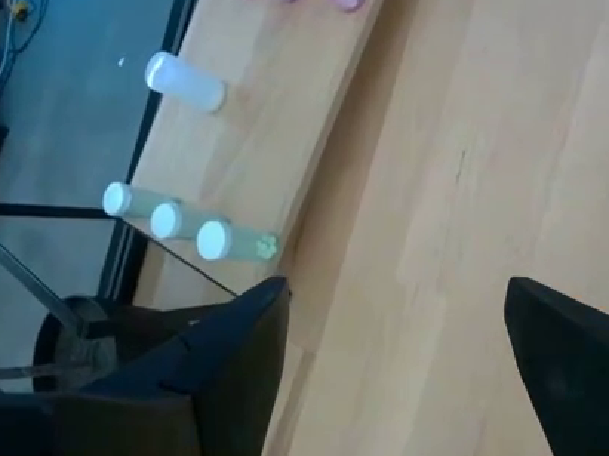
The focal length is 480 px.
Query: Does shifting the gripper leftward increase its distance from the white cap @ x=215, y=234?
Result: No.
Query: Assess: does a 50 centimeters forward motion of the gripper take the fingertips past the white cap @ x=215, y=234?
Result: Yes.
